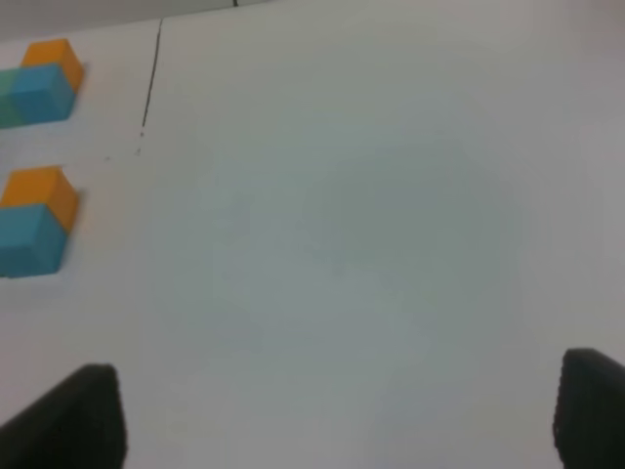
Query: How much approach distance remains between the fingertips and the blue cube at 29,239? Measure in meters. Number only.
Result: 0.273
